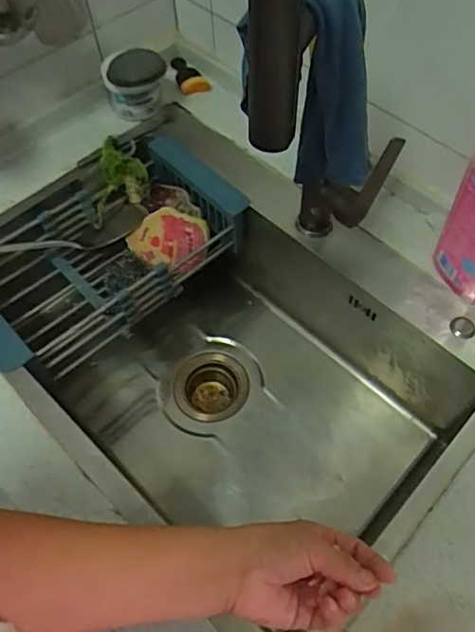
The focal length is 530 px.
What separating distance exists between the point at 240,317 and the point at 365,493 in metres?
0.360

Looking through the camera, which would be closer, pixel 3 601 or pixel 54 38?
pixel 3 601

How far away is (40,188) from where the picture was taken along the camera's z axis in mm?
770

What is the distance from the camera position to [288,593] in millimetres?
391

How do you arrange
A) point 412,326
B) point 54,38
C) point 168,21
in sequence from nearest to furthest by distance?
point 412,326 → point 54,38 → point 168,21

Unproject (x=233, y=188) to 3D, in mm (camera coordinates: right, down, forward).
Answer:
(-4, -185, 766)

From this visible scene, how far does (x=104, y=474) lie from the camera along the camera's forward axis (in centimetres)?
56.6

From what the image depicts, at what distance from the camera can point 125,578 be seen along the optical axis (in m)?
0.352

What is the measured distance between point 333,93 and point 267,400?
0.494 metres

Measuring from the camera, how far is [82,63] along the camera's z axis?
833 mm

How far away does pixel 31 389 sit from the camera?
0.603m

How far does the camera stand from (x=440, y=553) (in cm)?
50.0

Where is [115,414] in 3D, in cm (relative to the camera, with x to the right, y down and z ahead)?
(-19.8, 16.1, 89.2)

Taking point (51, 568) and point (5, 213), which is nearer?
point (51, 568)

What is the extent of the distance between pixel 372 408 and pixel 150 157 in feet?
1.664

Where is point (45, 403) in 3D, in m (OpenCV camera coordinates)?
(-0.203, 0.092, 0.585)

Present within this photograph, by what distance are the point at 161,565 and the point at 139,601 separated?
0.078 feet

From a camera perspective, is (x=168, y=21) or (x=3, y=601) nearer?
(x=3, y=601)

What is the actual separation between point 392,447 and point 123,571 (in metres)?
0.513

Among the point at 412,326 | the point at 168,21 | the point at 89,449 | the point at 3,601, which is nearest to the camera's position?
the point at 3,601

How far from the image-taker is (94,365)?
866mm

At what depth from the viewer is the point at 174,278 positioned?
2.473 feet

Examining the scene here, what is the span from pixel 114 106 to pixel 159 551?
0.663m
